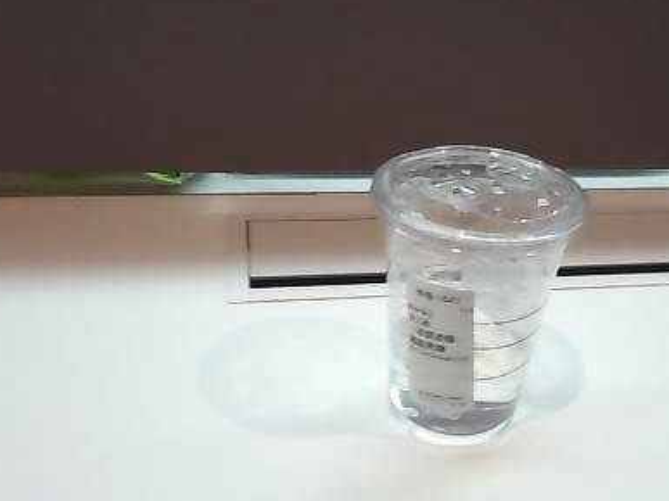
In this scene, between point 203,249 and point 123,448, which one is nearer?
point 123,448

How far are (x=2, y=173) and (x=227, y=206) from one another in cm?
15.2

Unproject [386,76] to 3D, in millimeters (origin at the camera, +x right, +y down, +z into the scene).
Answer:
(37, -124, 563)

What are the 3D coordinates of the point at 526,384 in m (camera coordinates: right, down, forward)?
(0.102, 0.071, 0.407)

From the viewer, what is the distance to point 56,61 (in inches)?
21.27

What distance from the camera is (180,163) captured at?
23.06 inches

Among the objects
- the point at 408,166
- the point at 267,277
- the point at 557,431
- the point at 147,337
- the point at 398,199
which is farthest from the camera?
the point at 267,277

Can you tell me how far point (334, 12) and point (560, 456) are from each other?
1.085 ft

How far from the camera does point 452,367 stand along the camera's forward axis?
34.1cm

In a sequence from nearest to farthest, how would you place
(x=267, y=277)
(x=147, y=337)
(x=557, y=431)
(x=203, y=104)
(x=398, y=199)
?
(x=398, y=199), (x=557, y=431), (x=147, y=337), (x=267, y=277), (x=203, y=104)

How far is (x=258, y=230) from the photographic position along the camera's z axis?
55.3 centimetres

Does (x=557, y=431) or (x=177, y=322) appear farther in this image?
(x=177, y=322)

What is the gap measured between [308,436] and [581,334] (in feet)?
0.592

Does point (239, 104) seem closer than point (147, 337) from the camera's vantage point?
No

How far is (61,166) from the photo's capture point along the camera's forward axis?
57.9cm

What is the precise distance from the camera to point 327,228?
55.9 centimetres

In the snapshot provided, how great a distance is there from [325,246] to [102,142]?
0.173 meters

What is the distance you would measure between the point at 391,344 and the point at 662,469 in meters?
0.140

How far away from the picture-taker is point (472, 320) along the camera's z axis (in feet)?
1.064

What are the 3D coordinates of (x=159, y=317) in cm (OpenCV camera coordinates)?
(-9.7, 3.8, 45.5)

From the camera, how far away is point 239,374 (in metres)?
0.411

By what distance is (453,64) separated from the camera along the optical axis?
563 mm

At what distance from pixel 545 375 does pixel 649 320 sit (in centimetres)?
9.8
